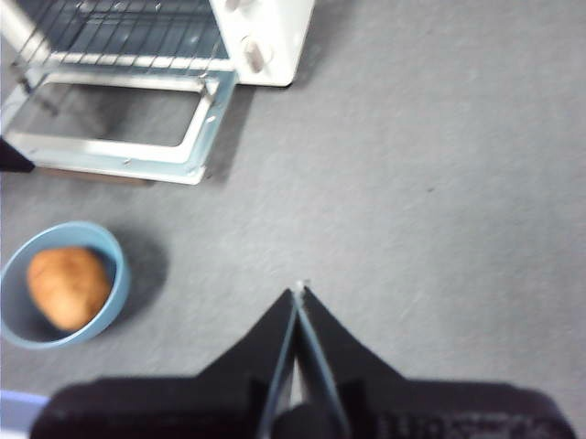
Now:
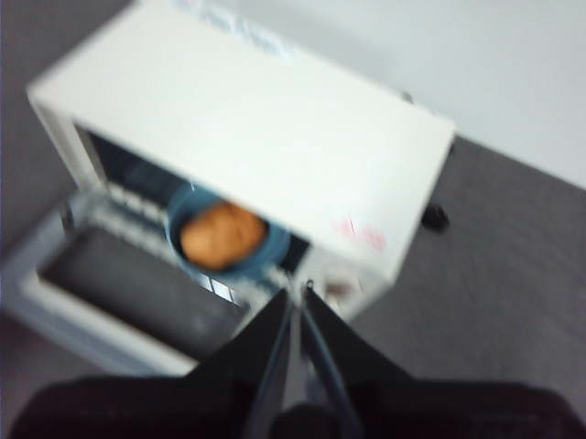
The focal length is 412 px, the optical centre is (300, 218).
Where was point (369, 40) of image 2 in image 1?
out of view
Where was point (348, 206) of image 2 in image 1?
out of view
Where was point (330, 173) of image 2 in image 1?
out of view
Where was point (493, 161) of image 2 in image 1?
out of view
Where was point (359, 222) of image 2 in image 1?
out of view
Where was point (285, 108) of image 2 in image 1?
out of view
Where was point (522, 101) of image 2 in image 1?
out of view
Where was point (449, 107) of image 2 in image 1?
out of view
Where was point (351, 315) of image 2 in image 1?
[308, 88]
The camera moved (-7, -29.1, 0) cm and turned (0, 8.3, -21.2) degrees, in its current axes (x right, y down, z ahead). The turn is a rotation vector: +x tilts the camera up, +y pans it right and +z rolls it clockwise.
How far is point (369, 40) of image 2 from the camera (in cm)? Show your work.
Same point in image 1: out of view, so can't triangulate
Depth ≈ 62.2 cm
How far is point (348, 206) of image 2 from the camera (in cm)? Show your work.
Same point in image 1: out of view, so can't triangulate
Depth ≈ 35.8 cm
